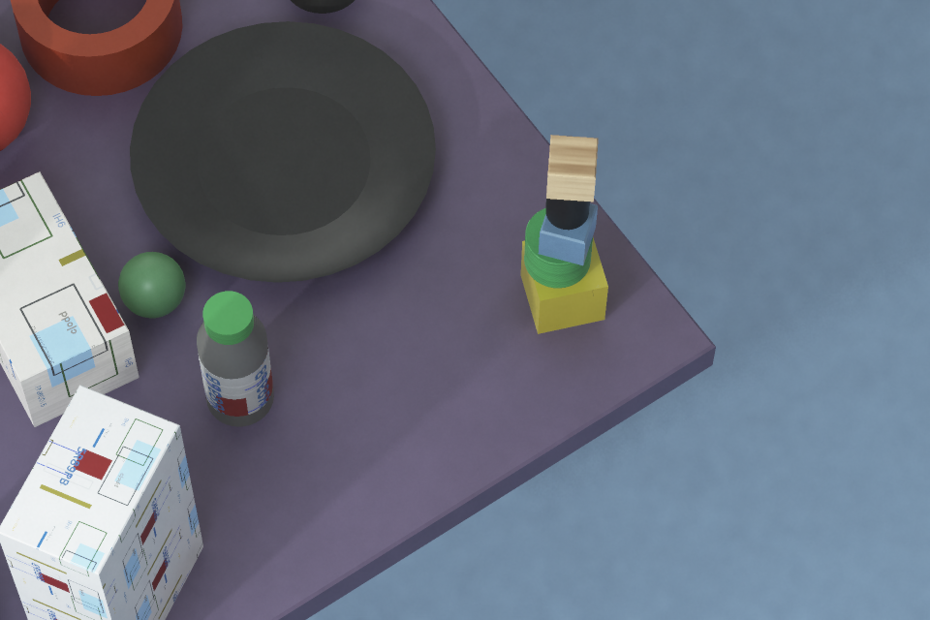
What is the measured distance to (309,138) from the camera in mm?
1832

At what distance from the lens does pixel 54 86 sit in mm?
1855

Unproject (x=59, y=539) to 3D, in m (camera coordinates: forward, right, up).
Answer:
(1.509, -0.223, -0.126)

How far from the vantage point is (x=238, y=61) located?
1.85 m

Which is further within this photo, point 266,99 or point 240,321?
point 266,99

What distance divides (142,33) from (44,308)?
223 millimetres

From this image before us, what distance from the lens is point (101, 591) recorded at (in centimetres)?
152.2

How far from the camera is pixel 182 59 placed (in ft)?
6.05

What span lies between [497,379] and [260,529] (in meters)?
0.18

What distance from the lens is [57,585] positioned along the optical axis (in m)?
1.55

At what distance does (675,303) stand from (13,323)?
16.74 inches

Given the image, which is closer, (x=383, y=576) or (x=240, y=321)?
(x=240, y=321)

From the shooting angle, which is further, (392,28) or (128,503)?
(392,28)

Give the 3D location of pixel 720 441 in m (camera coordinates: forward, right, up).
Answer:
(2.521, 0.235, -0.121)

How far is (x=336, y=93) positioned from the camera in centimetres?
184.7

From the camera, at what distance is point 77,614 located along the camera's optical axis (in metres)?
1.58

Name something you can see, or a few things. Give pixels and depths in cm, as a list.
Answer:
- ball (151, 285): 173.7 cm
- bottle (234, 360): 166.1 cm

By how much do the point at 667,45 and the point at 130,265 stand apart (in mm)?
1092
